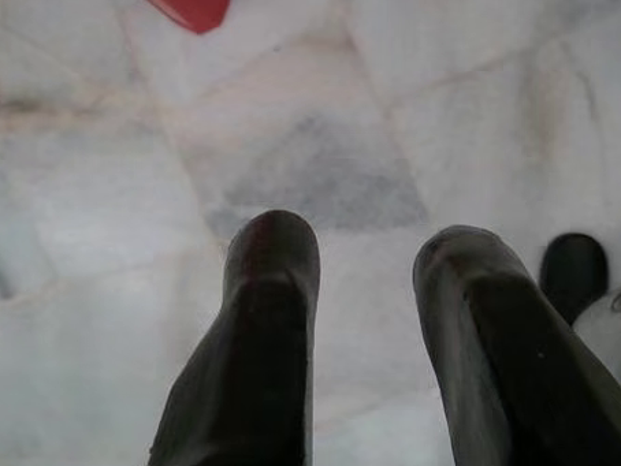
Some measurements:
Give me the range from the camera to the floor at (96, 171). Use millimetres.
707
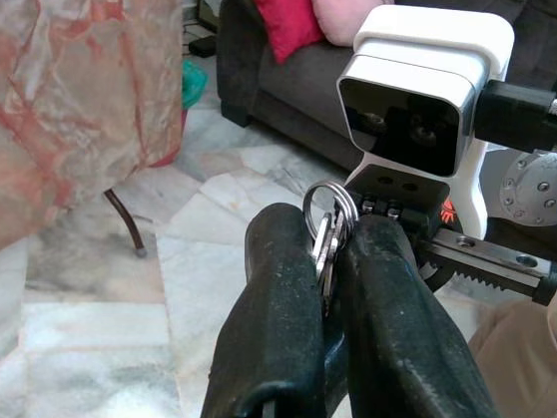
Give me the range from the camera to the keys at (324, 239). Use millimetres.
98
